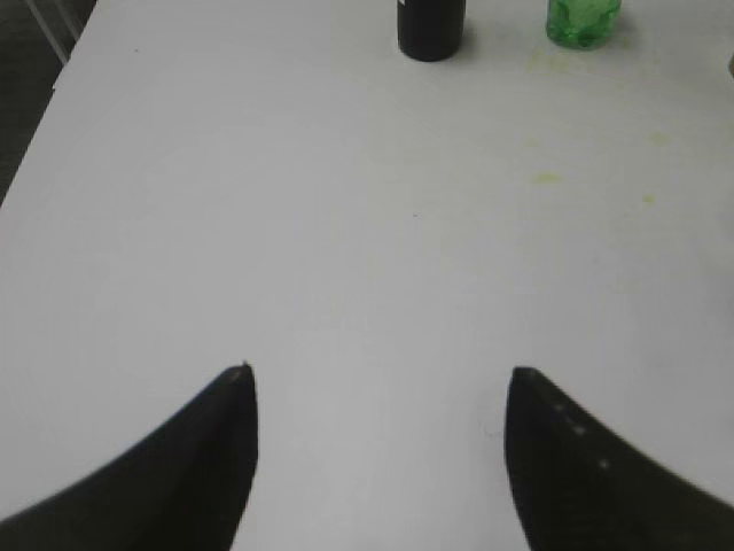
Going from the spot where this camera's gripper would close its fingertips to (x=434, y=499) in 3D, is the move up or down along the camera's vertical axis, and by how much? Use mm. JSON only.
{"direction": "down", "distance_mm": 100}

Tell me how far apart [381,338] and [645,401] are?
0.16m

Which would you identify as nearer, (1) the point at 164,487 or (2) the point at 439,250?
(1) the point at 164,487

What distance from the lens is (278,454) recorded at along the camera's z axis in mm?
330

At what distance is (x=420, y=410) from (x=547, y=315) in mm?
109

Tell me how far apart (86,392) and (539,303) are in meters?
0.30

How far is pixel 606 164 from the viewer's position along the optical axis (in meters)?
0.45

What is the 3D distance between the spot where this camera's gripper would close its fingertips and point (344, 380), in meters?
0.24

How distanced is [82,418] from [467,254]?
0.27 metres

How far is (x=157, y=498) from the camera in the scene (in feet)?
0.24

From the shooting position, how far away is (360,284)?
1.295ft

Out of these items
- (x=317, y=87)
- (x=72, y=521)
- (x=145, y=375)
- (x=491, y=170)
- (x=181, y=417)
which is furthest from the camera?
(x=317, y=87)

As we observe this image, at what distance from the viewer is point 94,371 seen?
36.4 centimetres

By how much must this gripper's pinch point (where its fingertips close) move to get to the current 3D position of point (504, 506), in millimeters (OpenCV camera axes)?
(70, 102, 188)

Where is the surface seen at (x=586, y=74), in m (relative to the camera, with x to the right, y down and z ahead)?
(0.197, -0.169, 0.517)

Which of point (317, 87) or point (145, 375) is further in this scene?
point (317, 87)

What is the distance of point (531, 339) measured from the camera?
14.38 inches

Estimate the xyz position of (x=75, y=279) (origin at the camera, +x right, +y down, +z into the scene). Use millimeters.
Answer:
(-211, 14, 406)

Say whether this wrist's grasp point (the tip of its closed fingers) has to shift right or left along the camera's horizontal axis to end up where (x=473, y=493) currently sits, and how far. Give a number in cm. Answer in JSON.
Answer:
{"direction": "right", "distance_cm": 5.5}

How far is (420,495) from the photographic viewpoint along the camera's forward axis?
314 millimetres

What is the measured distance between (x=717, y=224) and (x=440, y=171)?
20.5 cm

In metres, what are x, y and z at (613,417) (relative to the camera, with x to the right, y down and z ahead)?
(0.143, 0.093, 0.334)

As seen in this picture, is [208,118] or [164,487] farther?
[208,118]

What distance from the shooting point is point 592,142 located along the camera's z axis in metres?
0.47

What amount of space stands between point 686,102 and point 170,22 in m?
0.50

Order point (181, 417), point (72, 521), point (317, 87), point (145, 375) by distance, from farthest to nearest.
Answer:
point (317, 87) > point (145, 375) > point (181, 417) > point (72, 521)

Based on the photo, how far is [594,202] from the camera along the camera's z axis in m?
0.43
